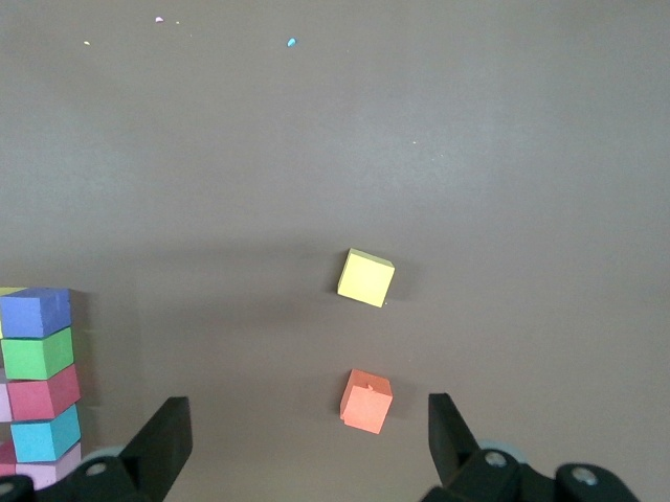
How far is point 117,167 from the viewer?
58.9cm

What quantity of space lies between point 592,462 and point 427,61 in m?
0.672

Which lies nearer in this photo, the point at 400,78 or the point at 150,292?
the point at 400,78

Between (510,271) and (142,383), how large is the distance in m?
0.595

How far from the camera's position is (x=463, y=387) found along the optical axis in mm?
629

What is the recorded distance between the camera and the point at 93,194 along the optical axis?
0.596 metres

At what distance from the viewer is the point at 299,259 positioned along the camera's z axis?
0.604m

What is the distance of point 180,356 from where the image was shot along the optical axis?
2.068 ft

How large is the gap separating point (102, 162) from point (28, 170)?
4.40 inches

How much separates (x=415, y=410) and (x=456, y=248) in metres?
0.264

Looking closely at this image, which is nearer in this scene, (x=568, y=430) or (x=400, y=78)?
(x=400, y=78)

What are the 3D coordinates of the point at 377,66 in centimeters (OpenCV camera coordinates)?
(5.5, -25.9, 56.1)

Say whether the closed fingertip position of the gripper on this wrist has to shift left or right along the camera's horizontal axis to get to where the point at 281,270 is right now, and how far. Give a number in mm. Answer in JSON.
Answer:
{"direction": "left", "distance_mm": 74}

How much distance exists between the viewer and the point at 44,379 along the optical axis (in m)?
0.573

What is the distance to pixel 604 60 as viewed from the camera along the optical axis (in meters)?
0.553

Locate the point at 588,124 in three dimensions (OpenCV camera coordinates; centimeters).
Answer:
(35.5, -18.0, 56.6)

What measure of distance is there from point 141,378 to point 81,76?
45.8 centimetres

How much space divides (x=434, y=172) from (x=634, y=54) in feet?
1.024

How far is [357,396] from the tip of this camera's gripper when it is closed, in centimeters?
43.6

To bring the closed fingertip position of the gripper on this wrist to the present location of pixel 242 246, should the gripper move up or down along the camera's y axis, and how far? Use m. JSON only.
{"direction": "up", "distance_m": 0.069}

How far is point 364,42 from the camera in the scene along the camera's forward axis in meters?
0.557

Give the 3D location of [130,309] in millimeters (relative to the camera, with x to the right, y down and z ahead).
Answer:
(-320, 87, 622)

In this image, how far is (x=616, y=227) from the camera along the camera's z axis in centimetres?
58.7

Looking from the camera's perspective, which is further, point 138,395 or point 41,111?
point 138,395

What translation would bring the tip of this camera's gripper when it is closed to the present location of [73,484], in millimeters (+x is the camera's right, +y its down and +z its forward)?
(-53, -3, -67)
